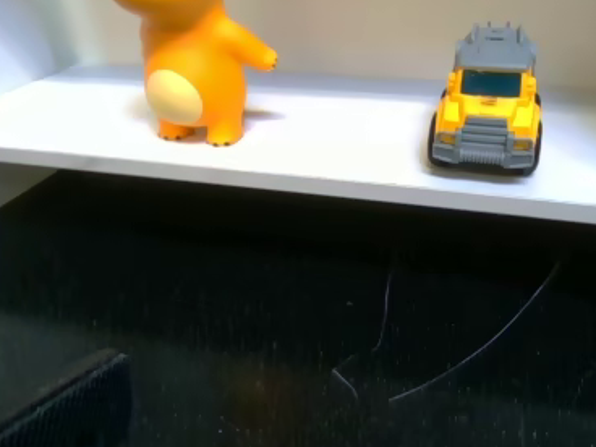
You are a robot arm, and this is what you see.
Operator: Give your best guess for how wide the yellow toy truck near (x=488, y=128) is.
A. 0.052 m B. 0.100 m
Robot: A
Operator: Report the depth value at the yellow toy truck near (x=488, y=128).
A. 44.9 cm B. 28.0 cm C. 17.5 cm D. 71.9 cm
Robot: B
